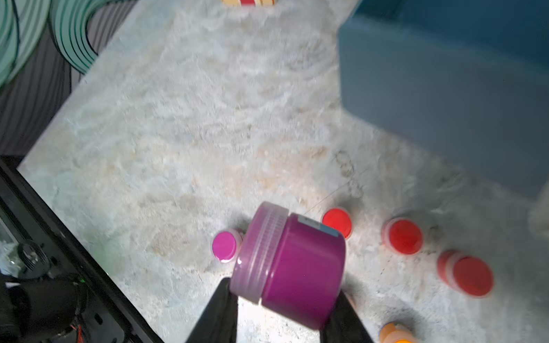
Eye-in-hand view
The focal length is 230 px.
the surface at (x=494, y=242) camera distance	9 inches
the surface at (x=396, y=241) vs the surface at (x=246, y=170) farther	the surface at (x=246, y=170)
the surface at (x=484, y=211) depth value	9 inches
spatial distance the surface at (x=63, y=157) to the surface at (x=396, y=241)	20 inches
the surface at (x=461, y=268) depth from viewpoint	8 inches
